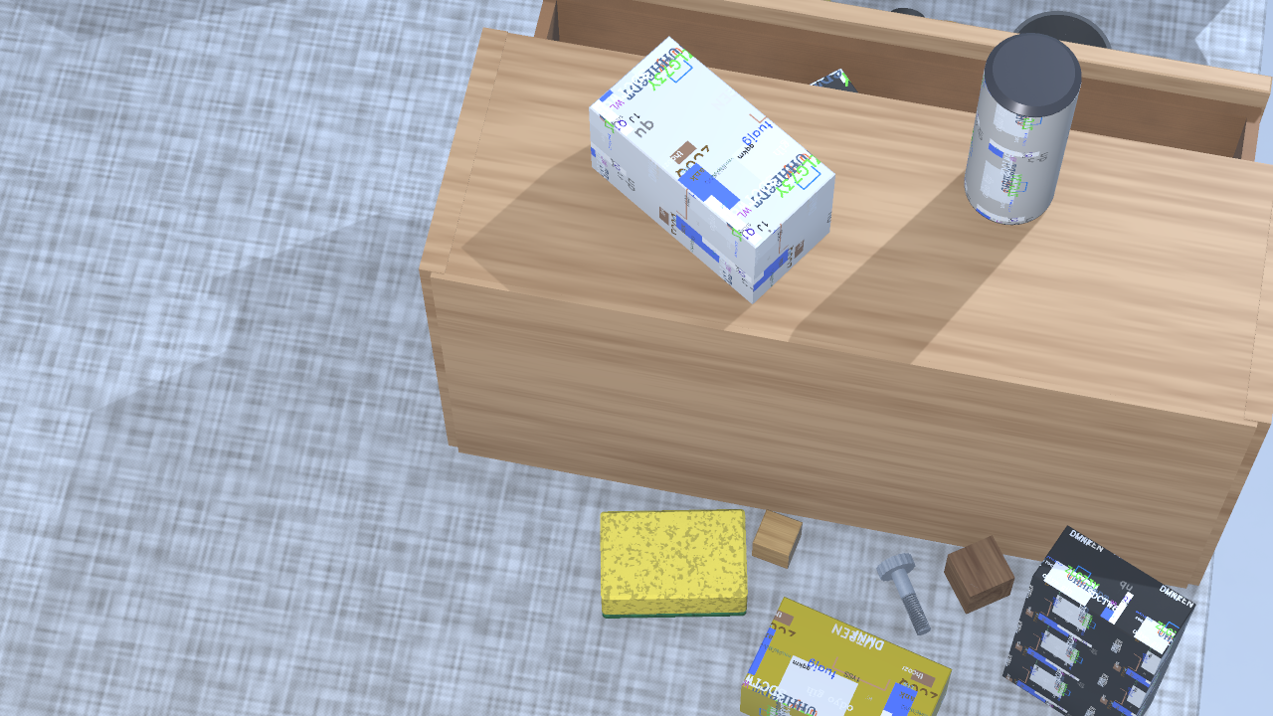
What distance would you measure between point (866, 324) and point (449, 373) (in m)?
0.283

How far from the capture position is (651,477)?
192.8 cm

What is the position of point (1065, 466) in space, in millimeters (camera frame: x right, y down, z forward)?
(256, 65, 1781)

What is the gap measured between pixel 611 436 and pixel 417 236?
0.237m

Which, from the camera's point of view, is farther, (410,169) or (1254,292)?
(410,169)

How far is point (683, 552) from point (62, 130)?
0.540 m

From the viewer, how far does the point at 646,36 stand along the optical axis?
186.6 cm

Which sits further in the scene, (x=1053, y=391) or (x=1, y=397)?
(x=1, y=397)

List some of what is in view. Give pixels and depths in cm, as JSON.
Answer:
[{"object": "can", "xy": [1021, 127], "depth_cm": 163.0}, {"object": "cube", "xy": [979, 574], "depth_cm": 188.3}]

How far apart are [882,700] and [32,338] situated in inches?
24.43

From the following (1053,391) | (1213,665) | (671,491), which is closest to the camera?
(1053,391)

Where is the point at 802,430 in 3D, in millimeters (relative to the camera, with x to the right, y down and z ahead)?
(100, 44, 1812)

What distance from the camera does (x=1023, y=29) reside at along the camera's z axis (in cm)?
199.6

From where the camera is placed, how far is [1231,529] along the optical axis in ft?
9.052

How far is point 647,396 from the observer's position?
181.4 centimetres

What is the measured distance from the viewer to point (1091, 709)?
1.838 m

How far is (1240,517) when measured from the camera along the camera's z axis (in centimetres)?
276.4

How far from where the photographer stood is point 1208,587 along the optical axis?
1.911m
